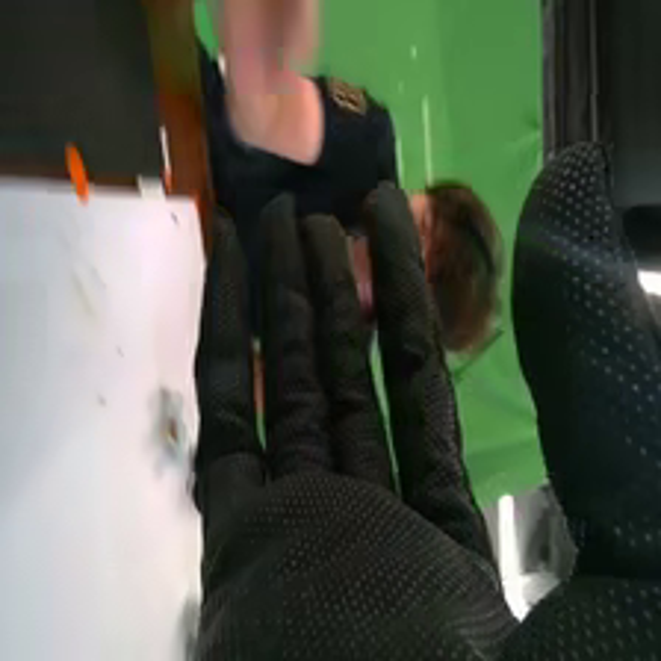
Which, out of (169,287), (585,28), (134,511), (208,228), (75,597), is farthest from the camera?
(585,28)

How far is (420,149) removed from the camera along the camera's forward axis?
4.268 feet

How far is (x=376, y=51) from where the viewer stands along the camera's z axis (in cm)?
127.9

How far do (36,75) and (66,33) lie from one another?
1.42 inches

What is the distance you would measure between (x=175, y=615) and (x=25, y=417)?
0.547 ft

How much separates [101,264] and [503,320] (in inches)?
55.24

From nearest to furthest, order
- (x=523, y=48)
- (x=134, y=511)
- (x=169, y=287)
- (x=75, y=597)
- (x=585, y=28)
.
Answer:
(x=75, y=597), (x=134, y=511), (x=169, y=287), (x=523, y=48), (x=585, y=28)

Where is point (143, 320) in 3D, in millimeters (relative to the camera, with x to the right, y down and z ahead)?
(-162, -4, 283)

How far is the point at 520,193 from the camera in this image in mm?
1306

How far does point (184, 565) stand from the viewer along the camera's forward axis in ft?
1.039

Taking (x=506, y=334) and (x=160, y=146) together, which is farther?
(x=506, y=334)

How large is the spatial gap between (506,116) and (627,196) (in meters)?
1.242

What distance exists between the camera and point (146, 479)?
0.271m

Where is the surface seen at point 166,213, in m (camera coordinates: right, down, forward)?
(-0.167, -0.064, 0.332)

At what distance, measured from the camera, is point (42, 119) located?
0.203 metres

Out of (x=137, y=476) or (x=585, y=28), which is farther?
(x=585, y=28)

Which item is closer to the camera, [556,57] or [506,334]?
[506,334]

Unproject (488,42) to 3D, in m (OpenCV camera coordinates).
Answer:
(0.595, -0.618, 1.273)

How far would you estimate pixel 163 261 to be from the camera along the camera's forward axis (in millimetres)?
321

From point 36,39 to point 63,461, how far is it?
0.147 meters

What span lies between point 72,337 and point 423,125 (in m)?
1.282

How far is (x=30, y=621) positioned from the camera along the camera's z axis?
0.583 ft

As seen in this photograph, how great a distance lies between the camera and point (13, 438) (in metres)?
0.175
